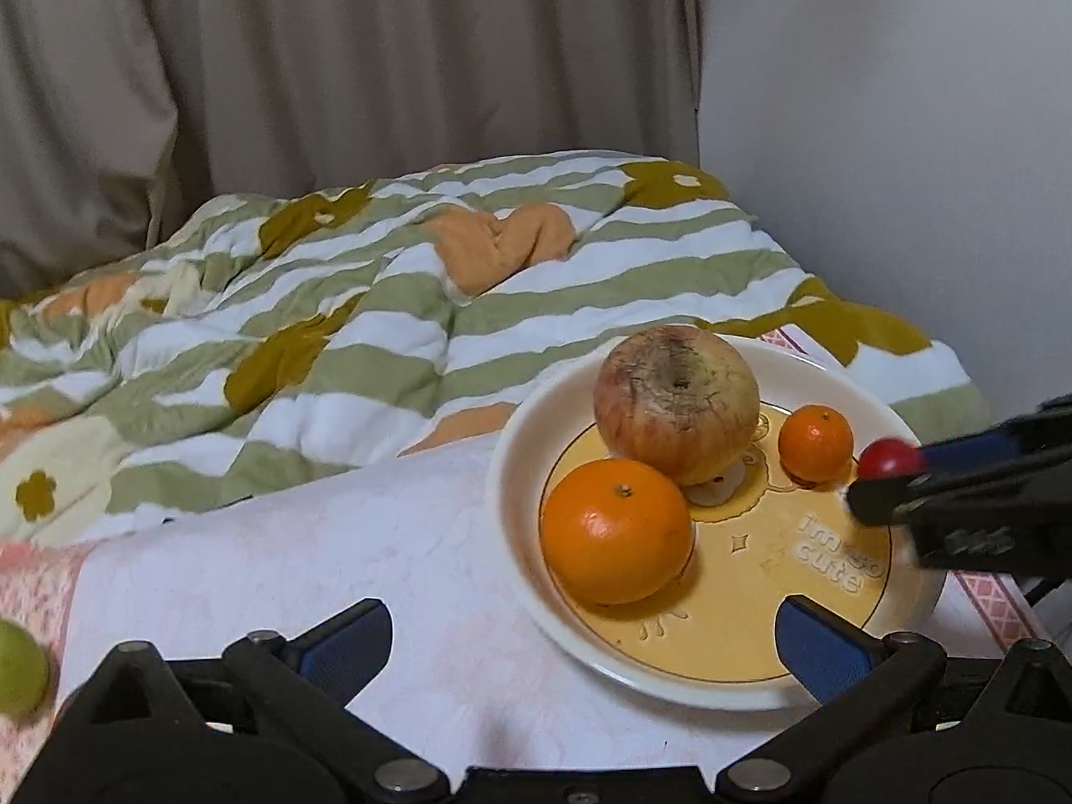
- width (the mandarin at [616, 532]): 57 mm
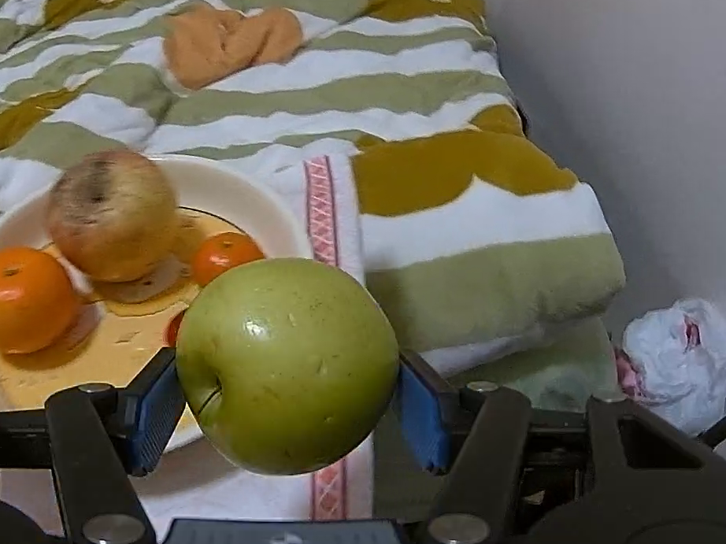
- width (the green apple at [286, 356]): 47 mm
